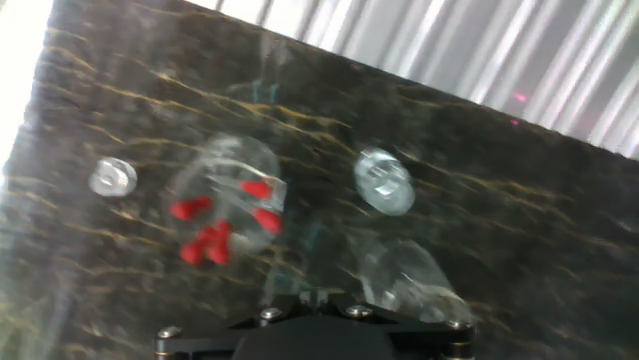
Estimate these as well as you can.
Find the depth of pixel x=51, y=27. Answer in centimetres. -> 41 centimetres
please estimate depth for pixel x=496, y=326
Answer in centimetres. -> 55 centimetres
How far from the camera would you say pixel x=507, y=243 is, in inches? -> 20 inches
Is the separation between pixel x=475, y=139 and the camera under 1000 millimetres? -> Yes
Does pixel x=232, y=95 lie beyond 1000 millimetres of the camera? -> No
